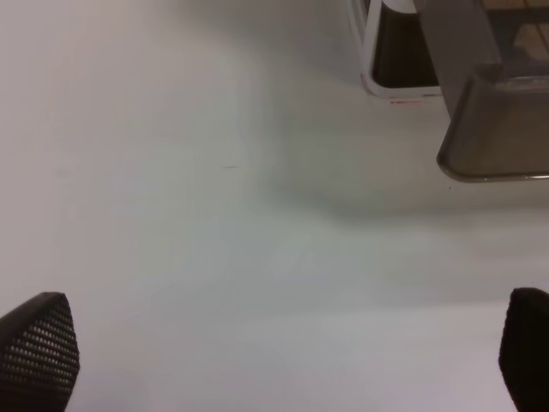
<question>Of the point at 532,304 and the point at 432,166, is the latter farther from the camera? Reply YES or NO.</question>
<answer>YES</answer>
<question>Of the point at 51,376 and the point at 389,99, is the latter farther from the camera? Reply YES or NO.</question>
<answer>YES</answer>
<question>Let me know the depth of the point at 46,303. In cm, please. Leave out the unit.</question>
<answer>11.0</answer>
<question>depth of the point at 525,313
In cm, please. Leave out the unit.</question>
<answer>10.9</answer>
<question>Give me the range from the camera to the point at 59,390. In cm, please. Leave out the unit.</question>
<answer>11.3</answer>
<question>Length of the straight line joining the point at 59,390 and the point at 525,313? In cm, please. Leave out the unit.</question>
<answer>10.1</answer>
